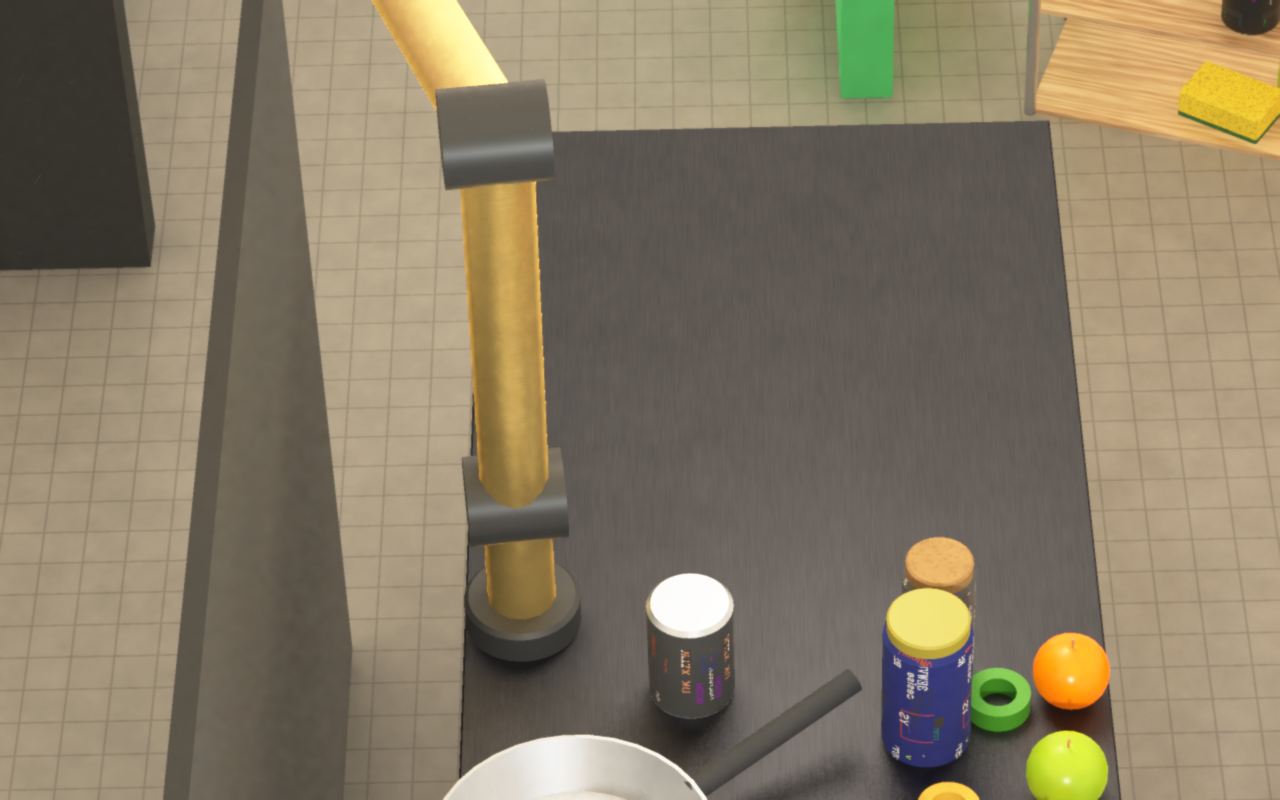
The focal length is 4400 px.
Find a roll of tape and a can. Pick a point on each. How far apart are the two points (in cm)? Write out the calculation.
Roll of tape: pixel (1001, 685), depth ≈ 377.7 cm
Can: pixel (690, 645), depth ≈ 370.4 cm
Difference in the image plane ≈ 27.1 cm
Depth difference = 377.7 - 370.4 = 7.3 cm
Total distance = √(difference in the image plane² + depth difference²) = √(27.1² + 7.3²) = 28.1 cm
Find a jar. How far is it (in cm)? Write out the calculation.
Position in the image: (927, 678)
Edge pixels: (882, 677), (971, 678)
Size in the image = √((971 - 882)² + (678 - 677)²) = 89 px
Real size ≈ 7.4 cm
Distance from the camera = focal length × real size / size in the image = 4400 × 7.4 / 89 = 365.8 cm
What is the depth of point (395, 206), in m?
5.399
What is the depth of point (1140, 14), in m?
5.361
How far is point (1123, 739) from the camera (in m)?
4.745
